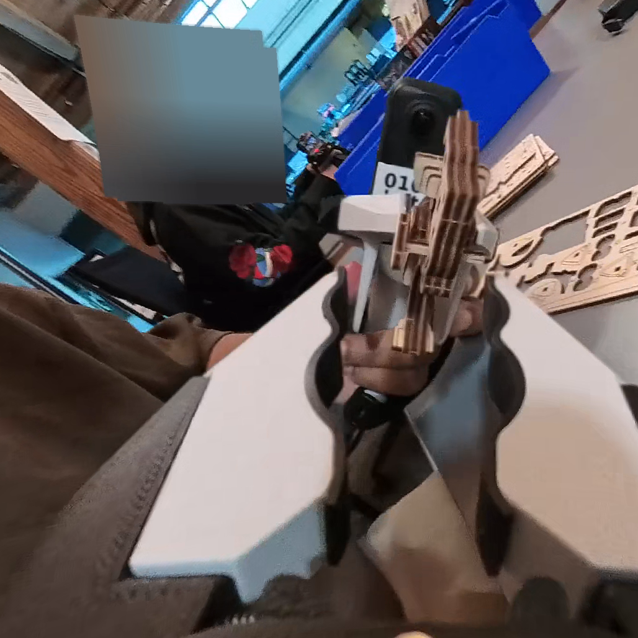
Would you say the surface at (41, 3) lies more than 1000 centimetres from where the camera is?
no
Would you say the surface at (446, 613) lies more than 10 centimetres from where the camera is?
yes
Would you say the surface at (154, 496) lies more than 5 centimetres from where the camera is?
yes
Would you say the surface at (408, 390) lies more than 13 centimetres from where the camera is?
yes
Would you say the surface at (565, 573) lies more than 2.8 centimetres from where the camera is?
yes
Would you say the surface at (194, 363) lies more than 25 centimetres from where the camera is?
yes
